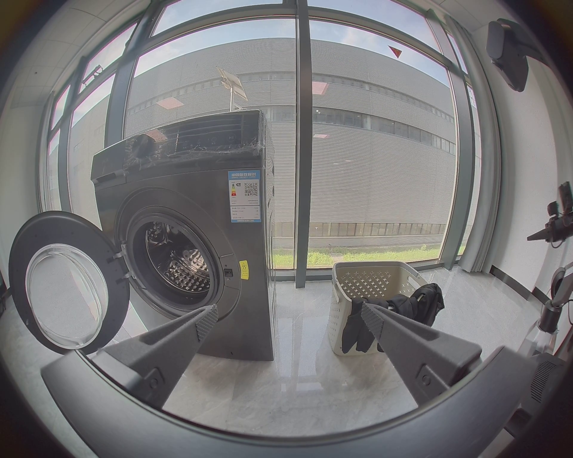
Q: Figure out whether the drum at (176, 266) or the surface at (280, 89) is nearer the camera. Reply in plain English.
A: Of the two, the surface at (280, 89) and the drum at (176, 266), the one nearest the camera is the drum at (176, 266).
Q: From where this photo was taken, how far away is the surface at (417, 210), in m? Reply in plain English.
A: The surface at (417, 210) is at a depth of 1.011 meters.
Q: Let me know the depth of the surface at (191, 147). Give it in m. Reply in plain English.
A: From the lens, the surface at (191, 147) is about 0.268 meters away.
